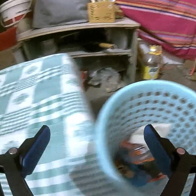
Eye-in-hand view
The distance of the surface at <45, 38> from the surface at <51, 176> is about eighty-nine centimetres.
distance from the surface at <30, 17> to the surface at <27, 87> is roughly eighty-four centimetres
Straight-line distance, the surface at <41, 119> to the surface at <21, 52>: sixty-nine centimetres.
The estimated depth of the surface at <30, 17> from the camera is seventy-four centimetres.
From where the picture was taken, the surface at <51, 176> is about fourteen centimetres away.
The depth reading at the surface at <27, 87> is thirty-one centimetres.
